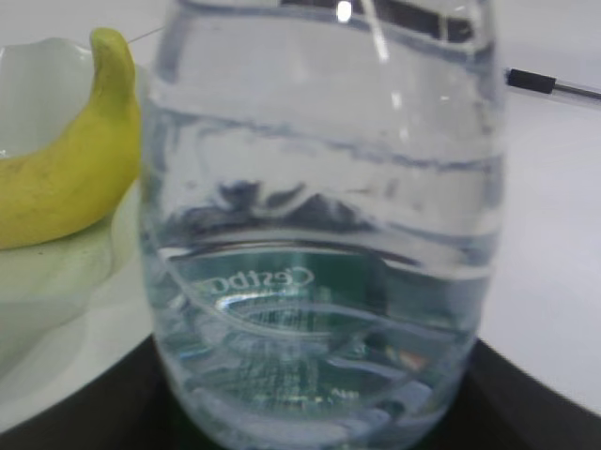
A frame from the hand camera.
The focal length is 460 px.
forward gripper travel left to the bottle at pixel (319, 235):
0.08 m
